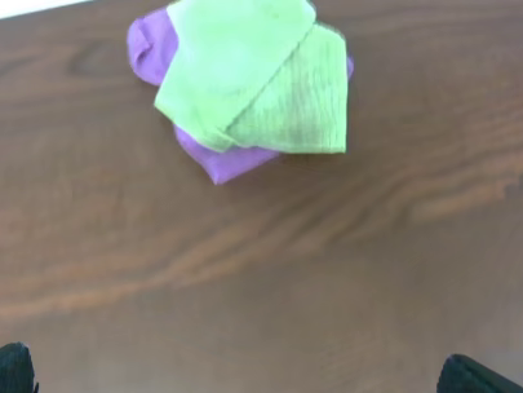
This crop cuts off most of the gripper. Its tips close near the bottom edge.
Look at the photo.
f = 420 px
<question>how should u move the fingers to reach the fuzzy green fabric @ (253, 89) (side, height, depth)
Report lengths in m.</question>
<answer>Right by 0.016 meters, up by 0.029 meters and forward by 0.335 meters.</answer>
